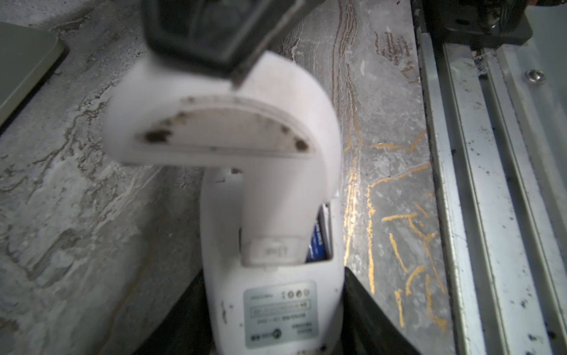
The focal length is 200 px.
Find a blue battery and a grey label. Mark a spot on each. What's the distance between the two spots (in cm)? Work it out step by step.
Blue battery: at (316, 254), depth ≈ 7.8 cm
Grey label: at (280, 308), depth ≈ 7.3 cm
Difference across the image ≈ 2.2 cm
Depth difference = 7.8 − 7.3 = 0.5 cm
Total distance = √(difference across the image² + depth difference²) = √(2.2² + 0.5²) = 2.3 cm
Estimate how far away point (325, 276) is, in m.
0.077
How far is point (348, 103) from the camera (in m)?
0.138
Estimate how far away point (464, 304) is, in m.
0.097
